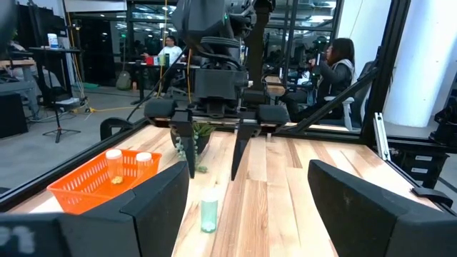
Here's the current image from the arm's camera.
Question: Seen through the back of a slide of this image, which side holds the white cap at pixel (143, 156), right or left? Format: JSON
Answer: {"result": "right"}

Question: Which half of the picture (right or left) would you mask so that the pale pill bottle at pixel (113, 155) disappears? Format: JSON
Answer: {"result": "left"}

